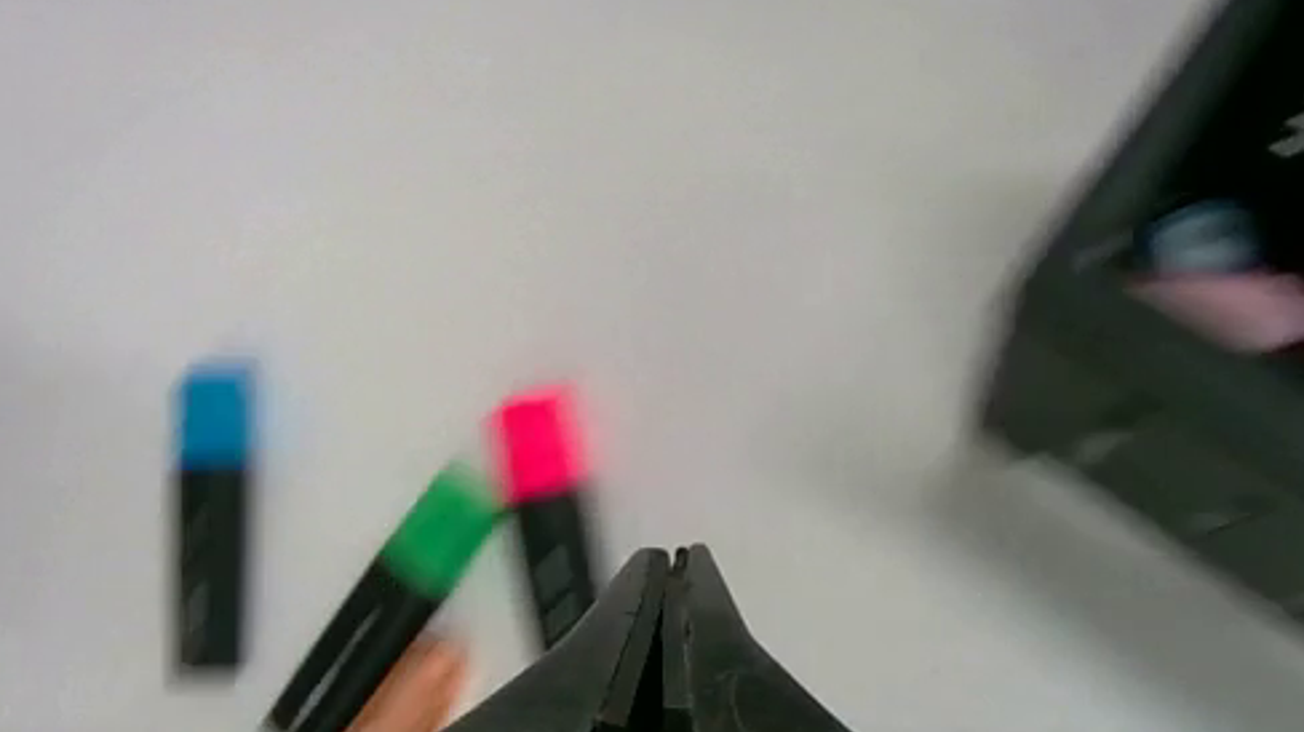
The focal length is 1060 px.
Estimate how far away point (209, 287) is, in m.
0.384
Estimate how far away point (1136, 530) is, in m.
0.312
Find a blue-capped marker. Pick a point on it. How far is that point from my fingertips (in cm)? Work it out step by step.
Where the fingertips would meet: at (673, 572), depth ≈ 14.9 cm
Blue-capped marker: at (215, 394), depth ≈ 35.9 cm
Forward = object depth - fingertip depth = 35.9 - 14.9 = 21.0 cm
Right of the fingertips ≈ -16.4 cm
Down from the fingertips ≈ -3.3 cm
Distance = sqrt(forward^2 + right^2 + down^2) = sqrt(21.0^2 + (-16.4)^2 + (-3.3)^2) = 26.8 cm
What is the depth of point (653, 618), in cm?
11.3
